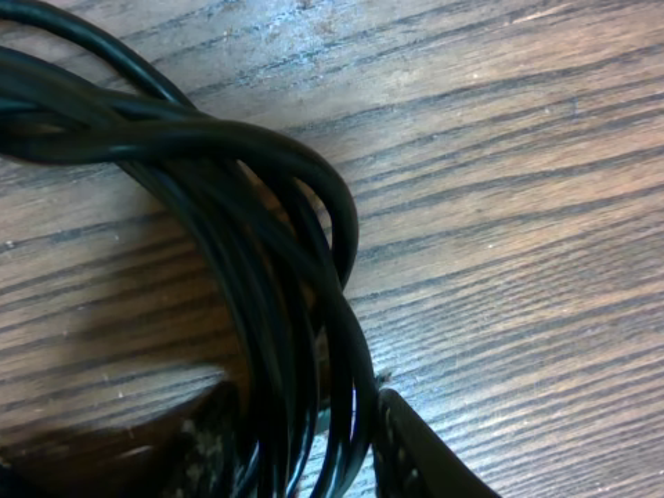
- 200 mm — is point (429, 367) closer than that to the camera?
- yes
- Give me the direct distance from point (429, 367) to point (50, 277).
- approx. 91 mm
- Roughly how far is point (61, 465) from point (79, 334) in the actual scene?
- approx. 35 mm
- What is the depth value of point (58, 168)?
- approx. 90 mm
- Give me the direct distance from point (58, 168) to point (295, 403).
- approx. 71 mm
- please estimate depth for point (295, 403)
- approx. 101 mm
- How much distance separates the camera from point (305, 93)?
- approx. 95 mm
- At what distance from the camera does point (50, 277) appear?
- approx. 94 mm
